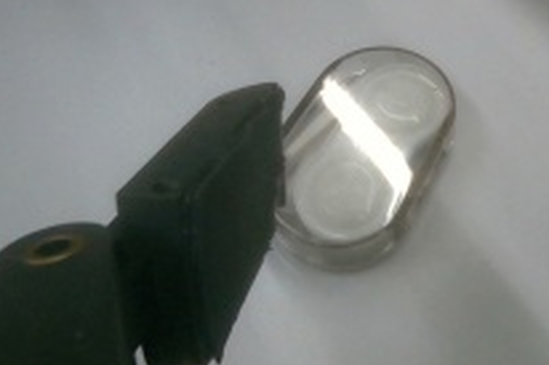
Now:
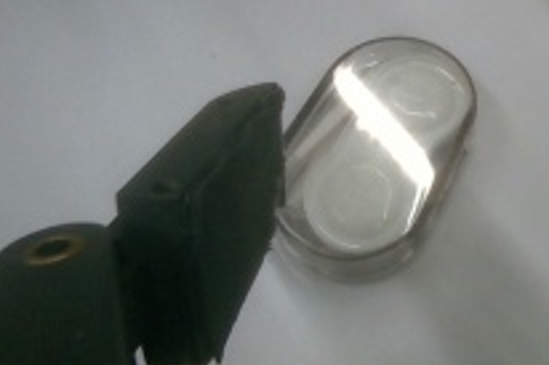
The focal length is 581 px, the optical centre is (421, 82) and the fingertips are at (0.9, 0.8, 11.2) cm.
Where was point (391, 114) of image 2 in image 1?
[373, 120]
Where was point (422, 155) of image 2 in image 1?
[400, 158]
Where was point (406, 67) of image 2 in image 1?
[391, 75]
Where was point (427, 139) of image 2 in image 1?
[409, 141]
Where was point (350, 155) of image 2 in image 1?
[337, 154]
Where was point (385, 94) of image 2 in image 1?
[371, 100]
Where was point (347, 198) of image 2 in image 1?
[334, 193]
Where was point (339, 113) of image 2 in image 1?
[326, 118]
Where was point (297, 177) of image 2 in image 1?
[289, 174]
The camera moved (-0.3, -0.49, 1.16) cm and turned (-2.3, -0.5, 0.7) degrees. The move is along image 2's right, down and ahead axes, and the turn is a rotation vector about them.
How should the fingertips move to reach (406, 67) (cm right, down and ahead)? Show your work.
In image 1: (391, 75)
Lens distortion: small, but the shift is too small to rely on once the turn is undone
Estimated depth ≈ 15.1 cm
Right of the camera = (x − centre x) × depth / focal length = (406 − 421) × 15.1 / 581 = -0.4 cm
Down from the camera = (y − centre y) × depth / focal length = (67 − 82) × 15.1 / 581 = -0.4 cm
Offset = (right, down, depth) − fingertips = (-0.4, -0.4, 15.1) − (0.9, 0.8, 11.2) = (-1.3, -1.2, 3.9) cm
Between the fingers? no
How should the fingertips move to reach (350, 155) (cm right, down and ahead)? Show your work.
In image 1: (337, 154)
Lens distortion: small
Corrected for the turn = (337, 154) rotated by (2.3, 0.5, -0.7) degrees = (343, 131)
Shift in y = 131 − 155 = -24 px
Pixels from centre = 131 − 82 = 49 px
Depth = (focal length × move down − pixels from centre × move ahead) / shift = (581 × (-0.49) − 49 × 1.16) / (-24) = (-284.69 − 56.84) / (-24) = -341.53 / (-24) = 14.2 cm
Right of the camera = (x − centre x) × depth / focal length = (350 − 421) × 14.2 / 581 = -1.7 cm
Down from the camera = (y − centre y) × depth / focal length = (155 − 82) × 14.2 / 581 = 1.8 cm
Offset = (right, down, depth) − fingertips = (-1.7, 1.8, 14.2) − (0.9, 0.8, 11.2) = (-2.6, 1.0, 3.0) cm
Between the fingers? no
